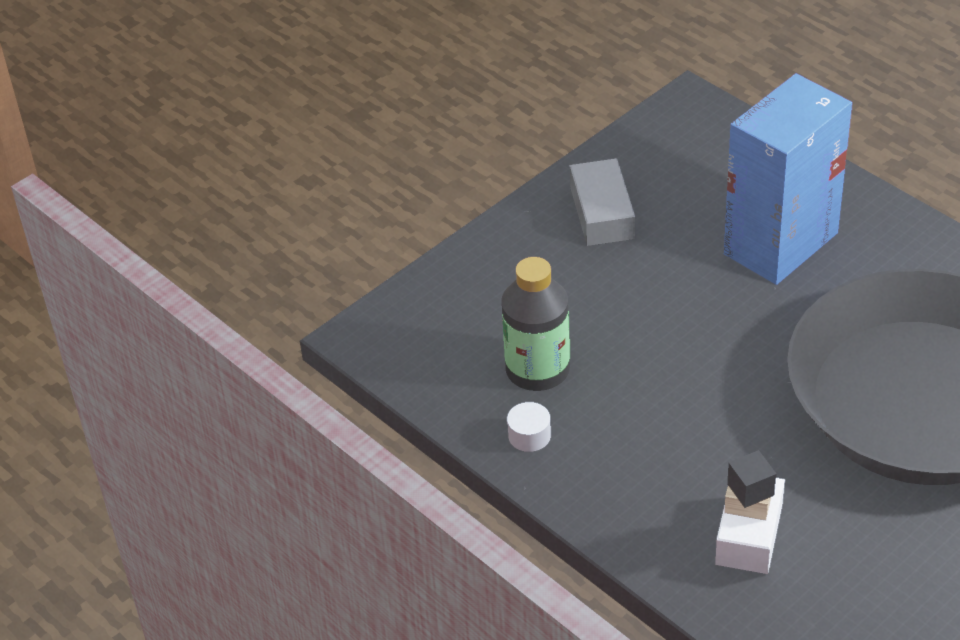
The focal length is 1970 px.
Query: the depth at the cap located at [529, 427] (metres)?
Result: 1.70 m
Query: Could you tell me how far apart the box located at [786, 177] and the cap located at [529, 427] really are (metres)?
Result: 0.32 m
Query: Does the box located at [786, 177] lie beyond 0.9 m of the camera?
Result: yep
Query: Which one is more in the foreground, the cube located at [751, 479] or pixel [722, 107]?
Result: the cube located at [751, 479]
Query: Please report the distance between the lens and the bottle located at [535, 327]. Report lengths in metres.
Result: 1.70 m
Query: dist the bottle located at [535, 327] to the cube located at [751, 479] (metres)?
Result: 0.25 m
Query: Quick sanity check: pixel [347, 11] more than 2 m out from the camera?
Result: yep
